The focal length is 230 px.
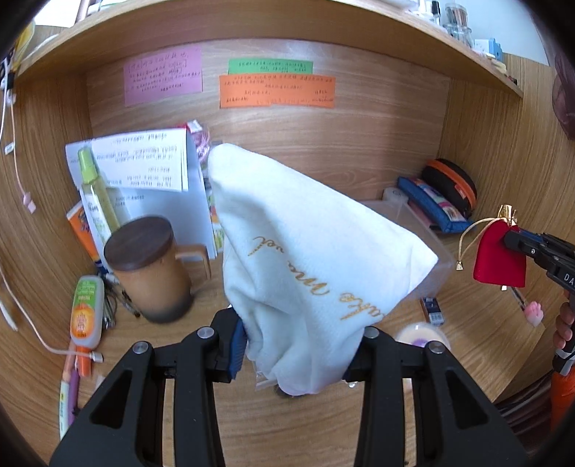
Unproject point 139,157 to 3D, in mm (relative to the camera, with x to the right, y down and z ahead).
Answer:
(-169, -87, 207)

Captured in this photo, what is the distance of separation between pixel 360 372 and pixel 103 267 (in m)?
0.410

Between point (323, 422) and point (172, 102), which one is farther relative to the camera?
point (172, 102)

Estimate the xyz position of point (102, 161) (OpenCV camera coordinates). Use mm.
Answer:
(-235, -92, 204)

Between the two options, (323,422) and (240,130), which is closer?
(323,422)

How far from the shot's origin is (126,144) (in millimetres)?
197

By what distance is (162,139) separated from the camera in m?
0.199

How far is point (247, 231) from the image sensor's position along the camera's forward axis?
8.3cm

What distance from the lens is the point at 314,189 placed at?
0.078 meters

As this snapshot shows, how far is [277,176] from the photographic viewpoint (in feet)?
0.263

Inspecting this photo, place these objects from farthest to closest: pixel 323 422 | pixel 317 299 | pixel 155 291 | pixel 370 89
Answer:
pixel 370 89
pixel 155 291
pixel 323 422
pixel 317 299

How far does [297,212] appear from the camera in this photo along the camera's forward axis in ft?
0.237

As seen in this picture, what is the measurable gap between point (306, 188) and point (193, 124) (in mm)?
315

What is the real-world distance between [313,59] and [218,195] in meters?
0.374

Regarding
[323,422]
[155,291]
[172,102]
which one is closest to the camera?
[323,422]

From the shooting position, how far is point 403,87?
36.4 cm

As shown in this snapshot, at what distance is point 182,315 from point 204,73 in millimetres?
377

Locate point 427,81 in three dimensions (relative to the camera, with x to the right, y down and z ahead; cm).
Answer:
(32.2, -35.0, 35.5)

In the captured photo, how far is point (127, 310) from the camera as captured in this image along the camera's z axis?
0.835 ft

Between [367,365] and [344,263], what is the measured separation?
4.1 centimetres

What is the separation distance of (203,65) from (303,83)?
17.8cm

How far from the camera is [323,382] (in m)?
0.076
